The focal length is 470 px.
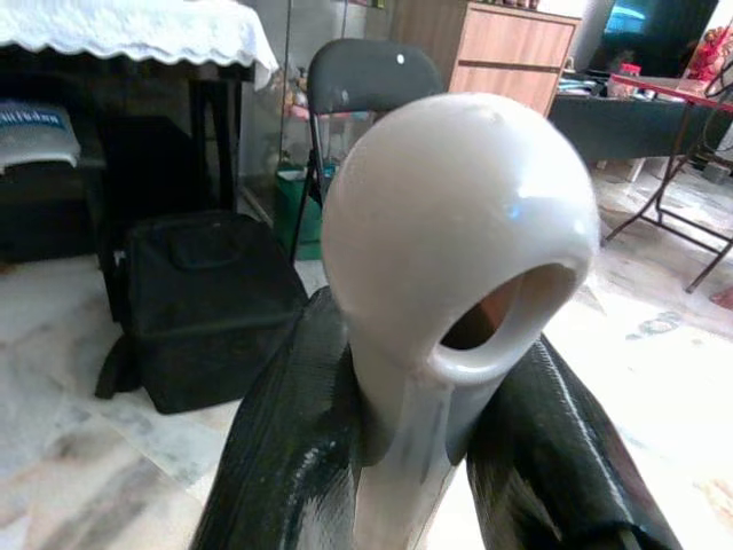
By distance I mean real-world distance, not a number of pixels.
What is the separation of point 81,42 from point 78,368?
677mm

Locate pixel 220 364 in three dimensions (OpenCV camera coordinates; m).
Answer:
(-0.310, 0.194, 0.952)

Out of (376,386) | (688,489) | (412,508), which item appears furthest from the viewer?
(688,489)

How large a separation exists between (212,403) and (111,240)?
17.93 inches

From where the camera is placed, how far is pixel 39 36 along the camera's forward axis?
33.57 inches

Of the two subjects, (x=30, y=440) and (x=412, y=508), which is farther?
(x=30, y=440)

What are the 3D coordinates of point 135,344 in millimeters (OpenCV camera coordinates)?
(-459, 144, 901)

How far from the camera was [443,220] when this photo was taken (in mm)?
53

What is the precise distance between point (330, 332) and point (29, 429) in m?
1.10

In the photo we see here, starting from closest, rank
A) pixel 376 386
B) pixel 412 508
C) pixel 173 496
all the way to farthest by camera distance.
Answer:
1. pixel 376 386
2. pixel 412 508
3. pixel 173 496

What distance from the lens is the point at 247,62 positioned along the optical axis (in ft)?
3.47

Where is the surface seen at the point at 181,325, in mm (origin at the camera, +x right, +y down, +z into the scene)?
(-358, 105, 874)

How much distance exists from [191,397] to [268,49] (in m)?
0.80

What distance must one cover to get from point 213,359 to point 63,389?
13.73 inches

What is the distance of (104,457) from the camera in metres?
0.88

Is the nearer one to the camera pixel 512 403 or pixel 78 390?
pixel 512 403

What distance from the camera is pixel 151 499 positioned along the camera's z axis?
0.84 m

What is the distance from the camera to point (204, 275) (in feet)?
3.32

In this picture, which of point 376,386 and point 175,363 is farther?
point 175,363

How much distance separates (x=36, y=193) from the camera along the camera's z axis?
897 mm

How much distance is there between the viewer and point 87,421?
936mm

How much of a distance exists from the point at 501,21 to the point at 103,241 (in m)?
1.33

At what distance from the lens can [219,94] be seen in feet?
3.69
